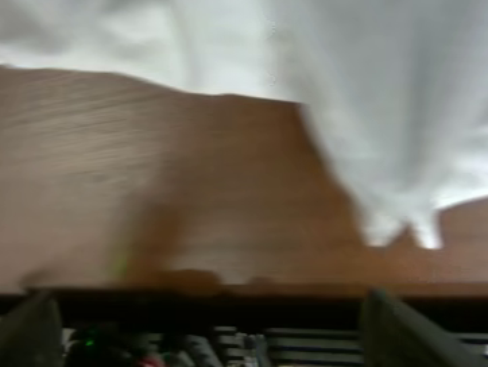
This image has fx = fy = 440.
sideways move to the white cloth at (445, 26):
Right by 9.0 cm
up/down move to align with the white cloth (tool frame):
Up by 4.4 cm
axial distance tip to the white cloth:
10.3 cm
